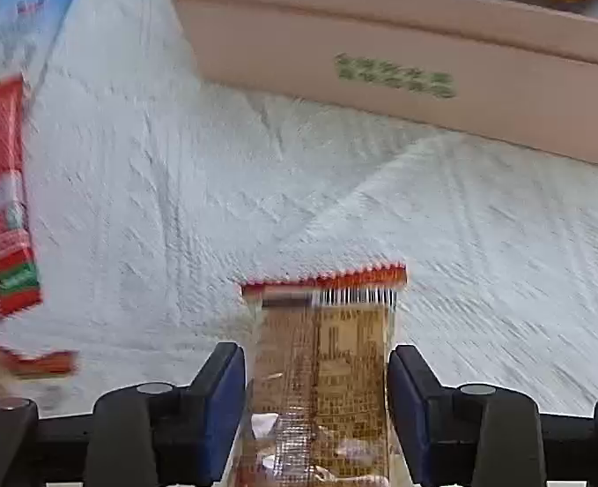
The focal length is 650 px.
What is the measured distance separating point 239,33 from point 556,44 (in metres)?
0.134

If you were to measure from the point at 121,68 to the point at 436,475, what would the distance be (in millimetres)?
294

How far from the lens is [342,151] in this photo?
0.271 meters

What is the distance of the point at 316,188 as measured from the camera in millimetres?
263

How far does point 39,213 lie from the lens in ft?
0.945

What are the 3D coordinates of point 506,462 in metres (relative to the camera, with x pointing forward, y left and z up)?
(0.073, -0.025, -0.027)

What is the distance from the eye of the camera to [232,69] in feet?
0.965

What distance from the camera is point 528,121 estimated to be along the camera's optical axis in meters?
0.241

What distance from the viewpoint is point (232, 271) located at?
250 millimetres

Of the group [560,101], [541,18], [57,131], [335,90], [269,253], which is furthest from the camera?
[57,131]

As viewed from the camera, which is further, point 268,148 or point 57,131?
point 57,131

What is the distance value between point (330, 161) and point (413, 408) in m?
0.176

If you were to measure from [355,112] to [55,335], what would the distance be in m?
0.157

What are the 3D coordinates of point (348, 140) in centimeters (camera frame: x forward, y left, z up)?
(27.3, -2.1, 4.3)

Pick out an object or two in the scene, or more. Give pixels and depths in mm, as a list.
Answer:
- box (410,58): 241 mm

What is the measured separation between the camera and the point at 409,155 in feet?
0.863

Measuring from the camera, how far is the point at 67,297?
0.258 meters

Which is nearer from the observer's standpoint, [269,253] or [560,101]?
[560,101]
